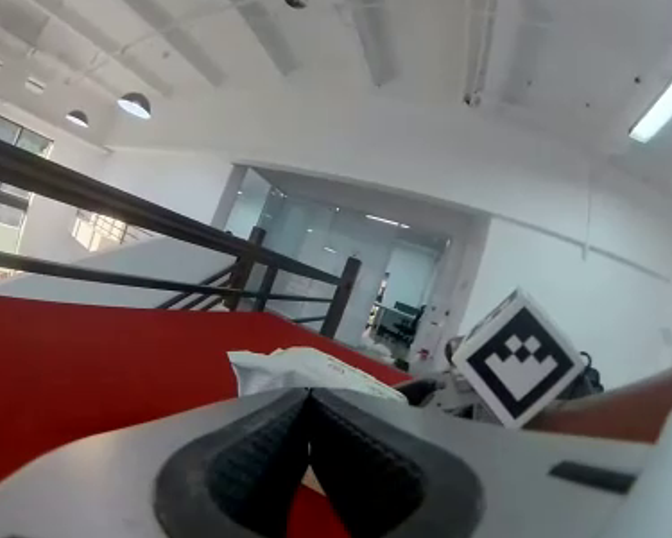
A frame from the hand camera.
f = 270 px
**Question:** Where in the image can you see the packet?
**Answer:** (301,372)

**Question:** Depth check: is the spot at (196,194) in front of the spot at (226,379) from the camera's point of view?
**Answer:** Nope

